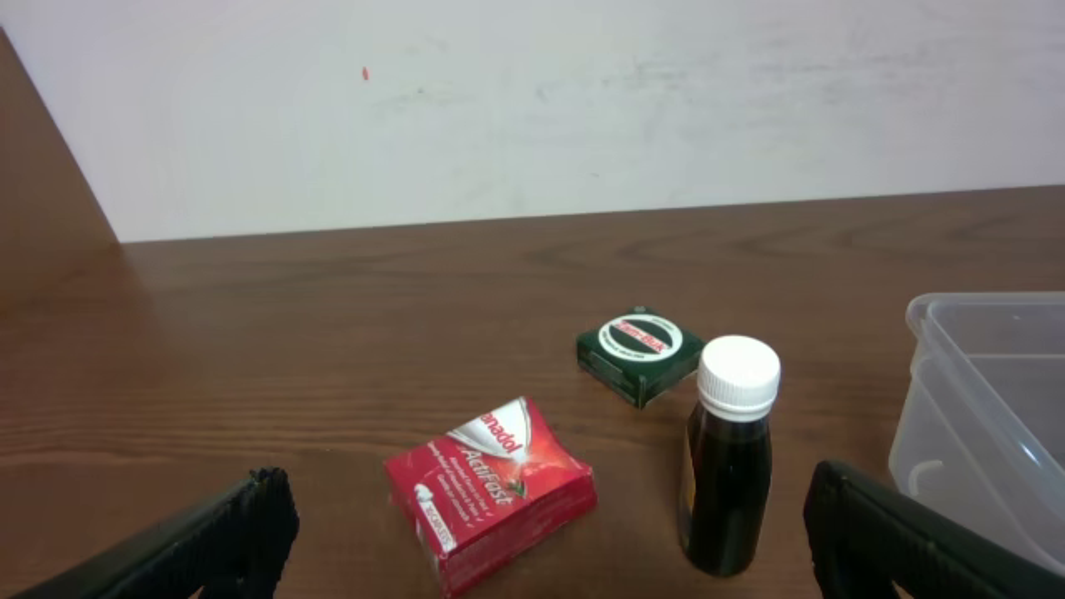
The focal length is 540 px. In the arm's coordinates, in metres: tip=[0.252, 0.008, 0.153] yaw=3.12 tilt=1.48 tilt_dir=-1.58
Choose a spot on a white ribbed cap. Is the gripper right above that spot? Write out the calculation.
White ribbed cap: at (738, 363)
Going straight down, the gripper lands: below the picture
Gap right in the picture ≈ 0.074 m
Gap up in the picture ≈ 0.102 m
Picture right, in the arm's axes = (cos(yaw), sin(yaw)) = (cos(3.12), sin(3.12)) = (-1.000, 0.022)
Picture up, in the arm's axes = (-sin(yaw), cos(yaw)) = (-0.022, -1.000)
Move = gap right × picture right + gap up × picture up = 0.074 × (-1.000, 0.022) + 0.102 × (-0.022, -1.000) = (-0.076, -0.100) m
Goal = tip + move = (0.252, 0.008) + (-0.076, -0.100) = (0.176, -0.092) m
Length of the move = √((-0.076)² + (-0.100)²) = 0.126 m
Lined up (within 0.02 m)? 0.126 ≥ 0.02, so no
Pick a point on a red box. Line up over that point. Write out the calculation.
Red box: at (490, 485)
Going straight down, the gripper lands: below the picture
Gap right in the picture ≈ -0.030 m
Gap up in the picture ≈ 0.114 m
Picture right, in the arm's axes = (cos(yaw), sin(yaw)) = (cos(3.12), sin(3.12)) = (-1.000, 0.022)
Picture up, in the arm's axes = (-sin(yaw), cos(yaw)) = (-0.022, -1.000)
Move = gap right × picture right + gap up × picture up = -0.030 × (-1.000, 0.022) + 0.114 × (-0.022, -1.000) = (0.027, -0.115) m
Goal = tip + move = (0.252, 0.008) + (0.027, -0.115) = (0.279, -0.107) m
Length of the move = √(0.027² + (-0.115)²) = 0.118 m
Lined up to begin with (within 0.02 m)? 0.118 ≥ 0.02, so no
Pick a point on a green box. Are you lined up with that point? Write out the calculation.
Green box: at (638, 351)
Going straight down, the gripper lands: below the picture
Gap right in the picture ≈ 0.058 m
Gap up in the picture ≈ 0.224 m
Picture right, in the arm's axes = (cos(yaw), sin(yaw)) = (cos(3.12), sin(3.12)) = (-1.000, 0.022)
Picture up, in the arm's axes = (-sin(yaw), cos(yaw)) = (-0.022, -1.000)
Move = gap right × picture right + gap up × picture up = 0.058 × (-1.000, 0.022) + 0.224 × (-0.022, -1.000) = (-0.063, -0.223) m
Goal = tip + move = (0.252, 0.008) + (-0.063, -0.223) = (0.189, -0.215) m
Length of the move = √((-0.063)² + (-0.223)²) = 0.232 m
Lined up (within 0.02 m)? 0.232 ≥ 0.02, so no
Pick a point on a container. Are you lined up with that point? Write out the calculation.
Container: at (977, 450)
Going straight down, the gripper lands: below the picture
Gap right in the picture ≈ 0.163 m
Gap up in the picture ≈ 0.082 m
Picture right, in the arm's axes = (cos(yaw), sin(yaw)) = (cos(3.12), sin(3.12)) = (-1.000, 0.022)
Picture up, in the arm's axes = (-sin(yaw), cos(yaw)) = (-0.022, -1.000)
Move = gap right × picture right + gap up × picture up = 0.163 × (-1.000, 0.022) + 0.082 × (-0.022, -1.000) = (-0.165, -0.078) m
Goal = tip + move = (0.252, 0.008) + (-0.165, -0.078) = (0.087, -0.070) m
Length of the move = √((-0.165)² + (-0.078)²) = 0.183 m
Lined up (within 0.02 m)? 0.183 ≥ 0.02, so no
